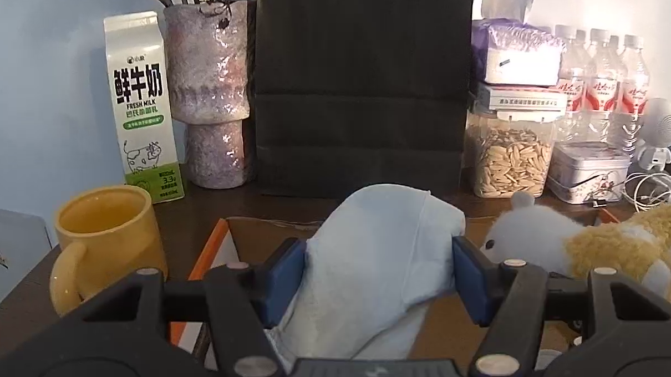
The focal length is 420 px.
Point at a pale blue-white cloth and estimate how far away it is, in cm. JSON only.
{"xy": [381, 274], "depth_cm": 13.1}
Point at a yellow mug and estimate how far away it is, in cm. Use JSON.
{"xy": [103, 240], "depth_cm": 25.9}
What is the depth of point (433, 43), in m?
0.457
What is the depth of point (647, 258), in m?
0.137
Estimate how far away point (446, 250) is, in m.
0.138
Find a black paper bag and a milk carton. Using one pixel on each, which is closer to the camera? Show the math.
Black paper bag: pixel (364, 63), depth ≈ 47.0 cm
Milk carton: pixel (142, 107), depth ≈ 42.3 cm
Comparison: 42.3 < 47.0
Closer to the camera: milk carton
